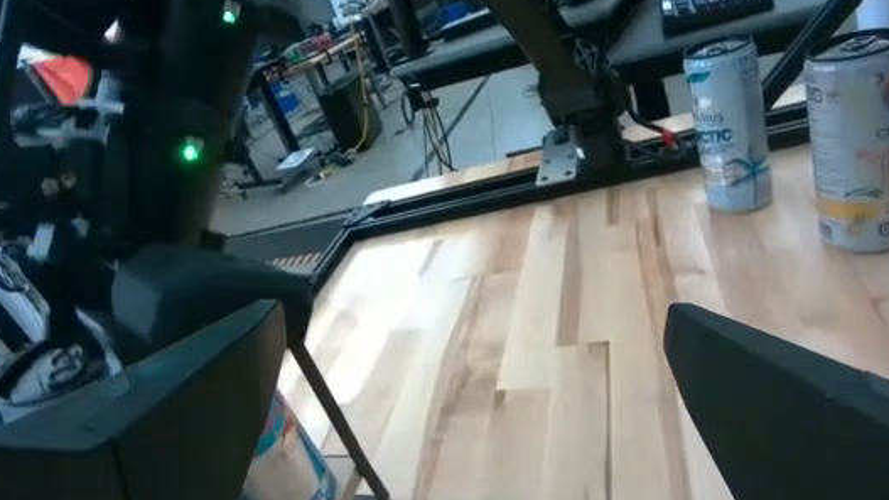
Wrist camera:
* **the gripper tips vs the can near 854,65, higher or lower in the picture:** lower
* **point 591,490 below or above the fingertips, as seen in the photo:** below
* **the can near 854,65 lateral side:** right
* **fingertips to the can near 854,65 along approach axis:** 0.28 meters
